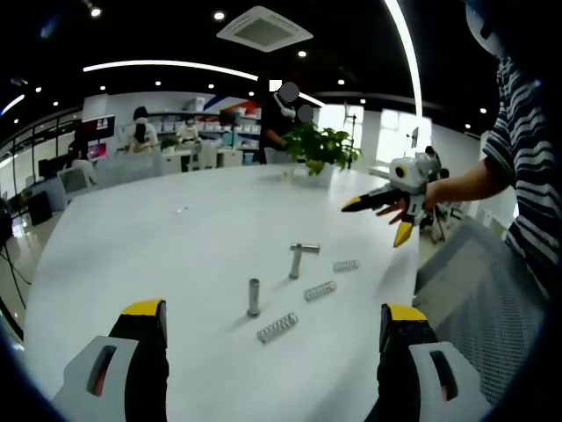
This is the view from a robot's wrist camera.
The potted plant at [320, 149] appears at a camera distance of 82.3 cm.
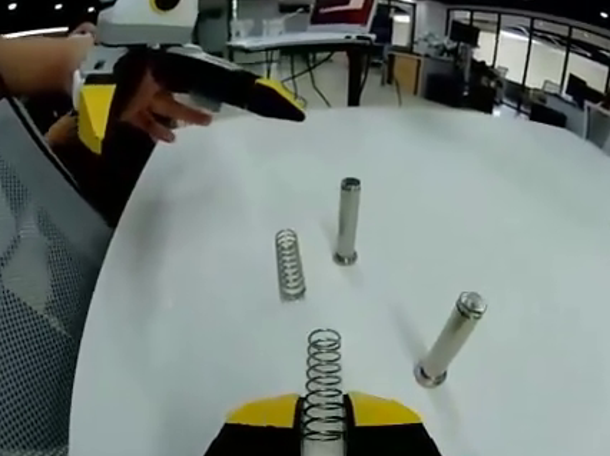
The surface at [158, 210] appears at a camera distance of 27.3 cm.
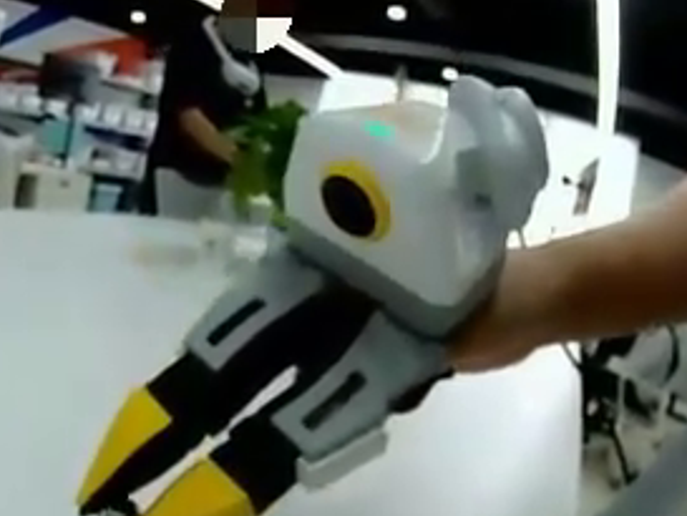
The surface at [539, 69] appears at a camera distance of 446.9 cm.
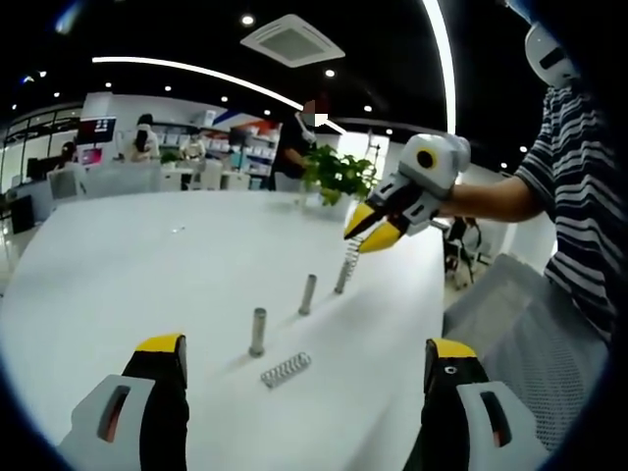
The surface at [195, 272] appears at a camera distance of 30.7 cm.
